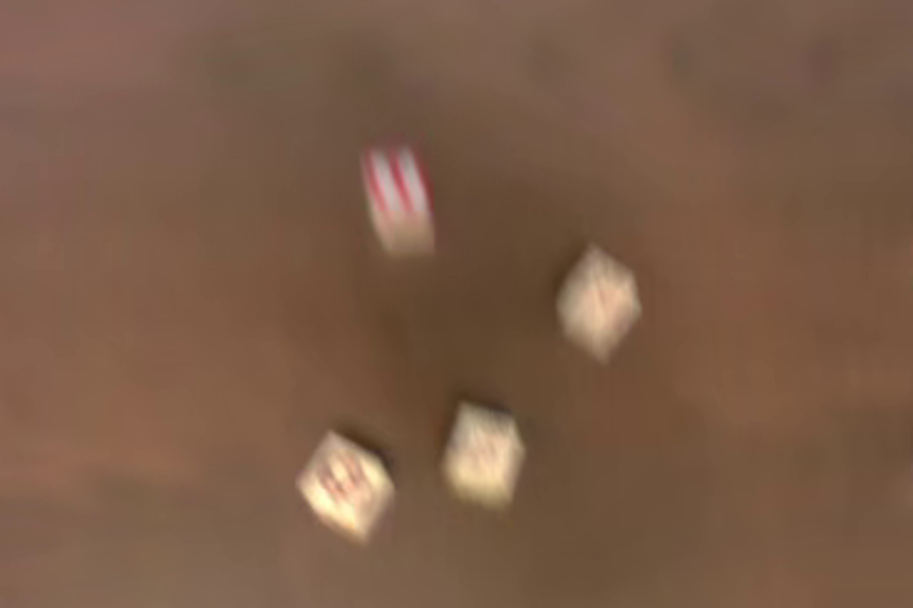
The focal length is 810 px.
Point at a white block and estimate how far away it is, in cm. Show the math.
Location: (599, 299)
Endpoints: (571, 339), (625, 268)
Size in pixels = sqrt((625 - 571)**2 + (339 - 268)**2) = 89 px
Physical size ~ 5.0 cm
Distance = focal length * physical size / size in pixels = 810 * 5.0 / 89 = 45.5 cm
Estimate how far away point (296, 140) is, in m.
0.466
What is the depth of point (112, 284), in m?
0.426
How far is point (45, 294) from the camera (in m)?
0.420
